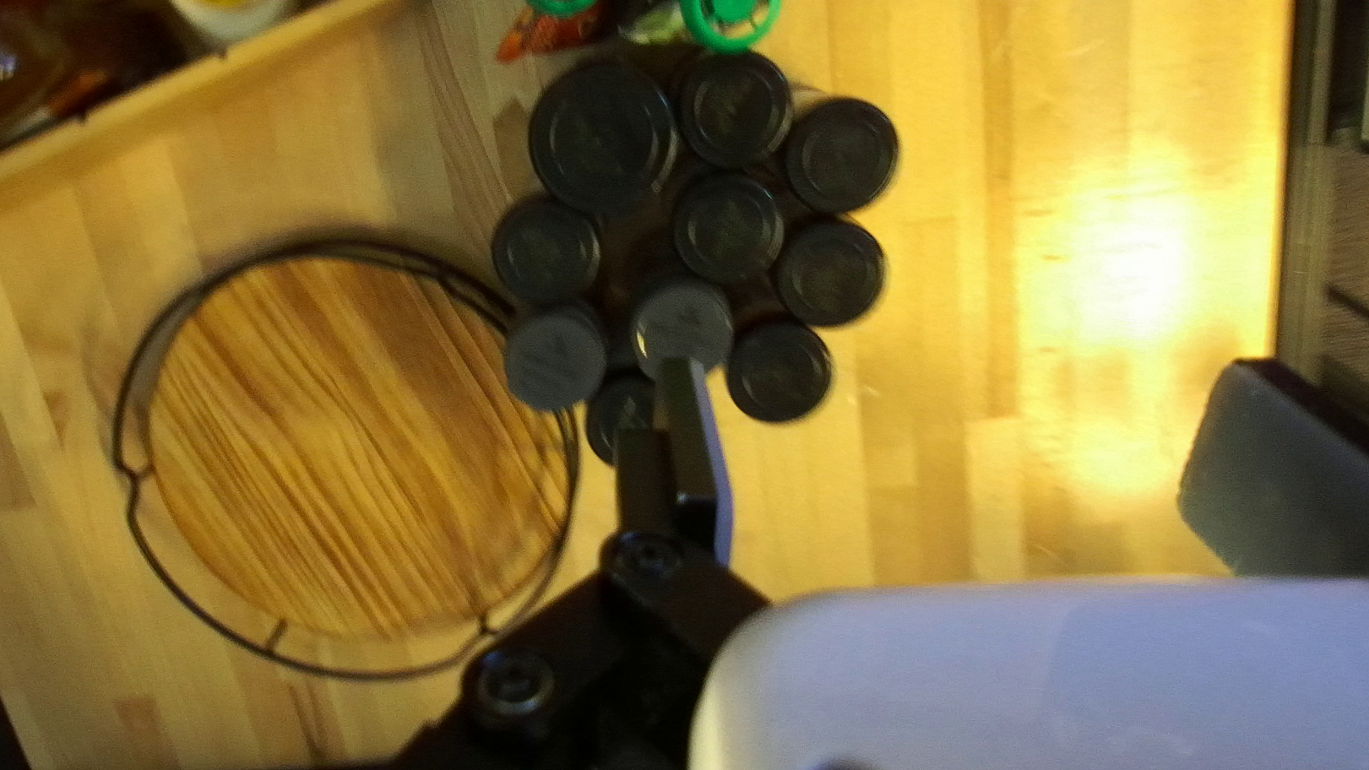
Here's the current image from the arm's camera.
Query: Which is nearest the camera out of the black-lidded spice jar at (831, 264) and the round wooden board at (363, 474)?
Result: It looks like the black-lidded spice jar is nearer.
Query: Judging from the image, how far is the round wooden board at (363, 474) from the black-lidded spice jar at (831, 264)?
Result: I get 10.7 inches.
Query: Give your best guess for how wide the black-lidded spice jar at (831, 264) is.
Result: I'd put it at 1.7 inches.
